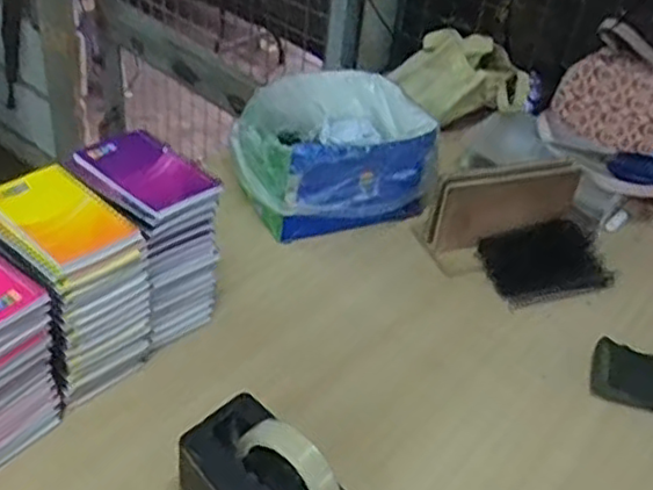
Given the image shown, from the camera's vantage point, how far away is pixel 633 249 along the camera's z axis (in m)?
1.089

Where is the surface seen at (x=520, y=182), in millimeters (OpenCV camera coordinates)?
(266, -85, 1043)

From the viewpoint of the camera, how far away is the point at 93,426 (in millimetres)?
722

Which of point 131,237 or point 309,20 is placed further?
point 309,20

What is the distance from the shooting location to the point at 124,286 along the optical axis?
68.9 centimetres

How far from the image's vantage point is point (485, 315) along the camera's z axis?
946mm

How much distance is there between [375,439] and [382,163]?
34.4 centimetres

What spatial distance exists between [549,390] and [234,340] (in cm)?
35.4

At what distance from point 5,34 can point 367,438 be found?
238.4cm

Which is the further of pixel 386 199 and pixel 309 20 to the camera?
pixel 309 20

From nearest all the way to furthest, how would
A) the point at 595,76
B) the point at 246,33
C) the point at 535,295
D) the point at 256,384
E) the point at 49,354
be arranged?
the point at 49,354 < the point at 256,384 < the point at 535,295 < the point at 595,76 < the point at 246,33

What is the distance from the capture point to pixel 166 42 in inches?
79.94

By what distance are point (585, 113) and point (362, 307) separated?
1.925 feet

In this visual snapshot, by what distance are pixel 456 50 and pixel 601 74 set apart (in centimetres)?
23.2

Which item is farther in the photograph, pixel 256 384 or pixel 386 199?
pixel 386 199

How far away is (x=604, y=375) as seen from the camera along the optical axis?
0.846 meters

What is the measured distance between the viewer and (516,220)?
3.595 feet

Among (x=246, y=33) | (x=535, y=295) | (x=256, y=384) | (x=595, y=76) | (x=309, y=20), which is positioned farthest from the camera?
(x=246, y=33)

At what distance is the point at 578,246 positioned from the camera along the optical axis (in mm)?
1005

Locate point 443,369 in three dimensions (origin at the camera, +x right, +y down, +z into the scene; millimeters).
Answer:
(133, 142, 865)

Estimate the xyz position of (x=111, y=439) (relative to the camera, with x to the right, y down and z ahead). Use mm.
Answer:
(-205, 185, 715)

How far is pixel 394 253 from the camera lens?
0.998 meters

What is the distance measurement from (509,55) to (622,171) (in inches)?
12.79
